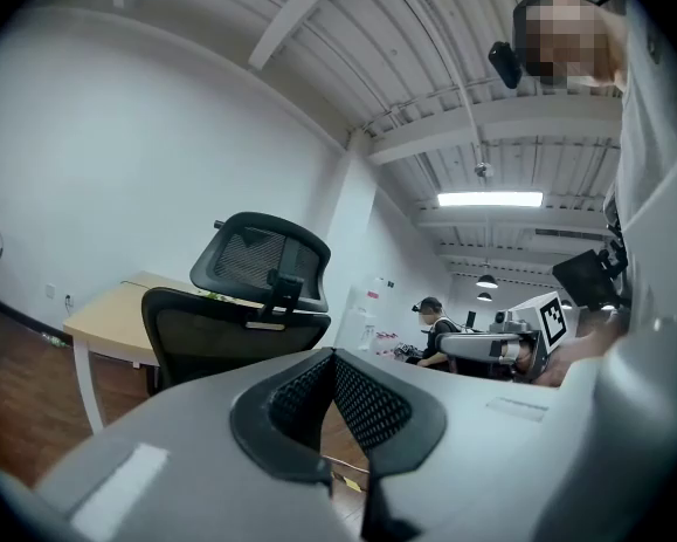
farther-by the point at (488, 214) vs the point at (306, 134) (m) ... 0.8
camera-to-point at (343, 285) distance (m) ... 1.9
the point at (312, 151) z-depth (m) ... 1.6
depth order the point at (276, 178) vs the point at (384, 292) - farther ... point at (384, 292)
lens-to-point at (258, 170) distance (m) ... 1.3
est. distance the point at (384, 292) to the point at (306, 134) (m) ... 2.5
